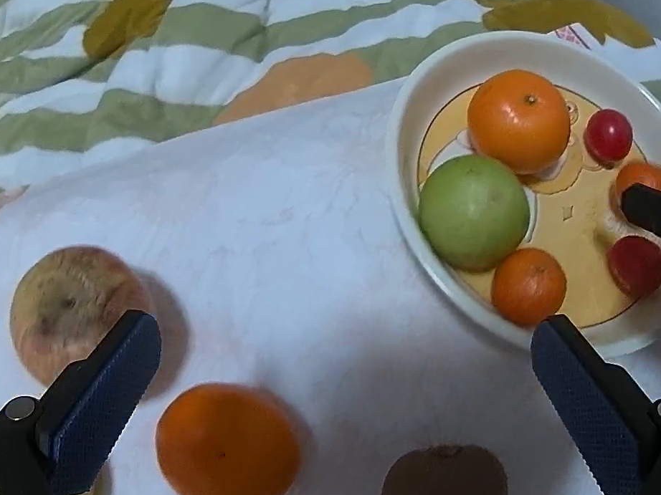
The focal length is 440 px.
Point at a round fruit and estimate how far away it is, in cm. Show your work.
Position in the image: (472, 202)
Endpoints: (435, 169), (510, 252)
Span in the image = sqrt((510 - 435)^2 + (252 - 169)^2) = 112 px
Actual span: about 5.1 cm
Distance from the camera = focal length * actual span / span in the image = 440 * 5.1 / 112 = 20.0 cm
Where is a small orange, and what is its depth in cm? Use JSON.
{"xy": [226, 441], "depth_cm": 13.9}
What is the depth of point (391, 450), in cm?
17.8
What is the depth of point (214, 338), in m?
0.202
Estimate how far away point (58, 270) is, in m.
0.158
